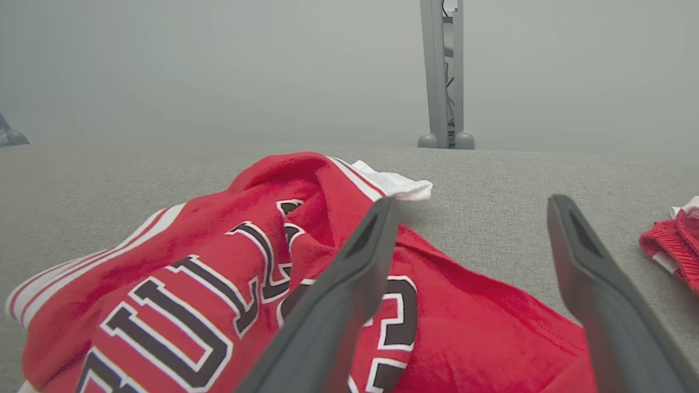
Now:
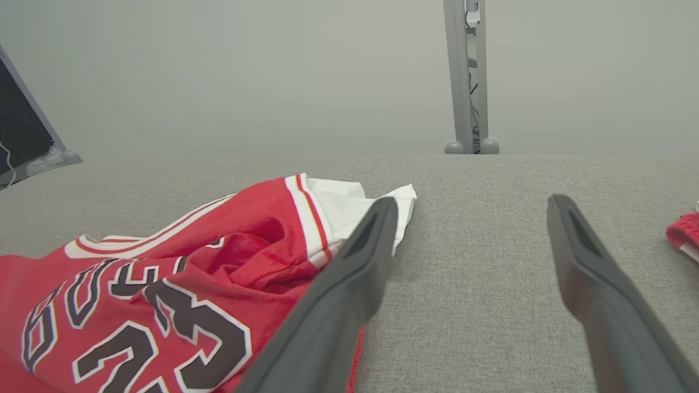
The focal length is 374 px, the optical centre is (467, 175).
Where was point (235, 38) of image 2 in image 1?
[196, 16]
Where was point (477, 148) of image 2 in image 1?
[452, 142]
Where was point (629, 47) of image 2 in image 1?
[610, 44]
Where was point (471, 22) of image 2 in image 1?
[448, 10]
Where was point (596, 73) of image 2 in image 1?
[576, 69]
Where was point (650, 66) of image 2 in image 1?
[630, 64]
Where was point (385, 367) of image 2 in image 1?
hidden
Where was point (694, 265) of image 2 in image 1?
[667, 276]
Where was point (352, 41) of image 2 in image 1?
[321, 25]
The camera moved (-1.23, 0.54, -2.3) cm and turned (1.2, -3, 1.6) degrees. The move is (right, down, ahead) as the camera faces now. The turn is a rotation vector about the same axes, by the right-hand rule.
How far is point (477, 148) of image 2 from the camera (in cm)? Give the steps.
Same point in image 1: (452, 142)
Lens distortion: small
With the camera's turn undone = (452, 142) rotated by (-1.2, 3, -1.6) degrees = (471, 150)
Shift in x = 471 − 477 = -6 px, too small to triangulate
Depth by eye ≈ 79.7 cm
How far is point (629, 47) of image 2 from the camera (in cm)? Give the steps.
Same point in image 1: (610, 44)
Lens distortion: small
With the camera's turn undone = (610, 44) rotated by (-1.2, 3, -1.6) degrees = (628, 46)
Shift in x = 628 − 629 = -1 px, too small to triangulate
Depth by eye ≈ 64.7 cm
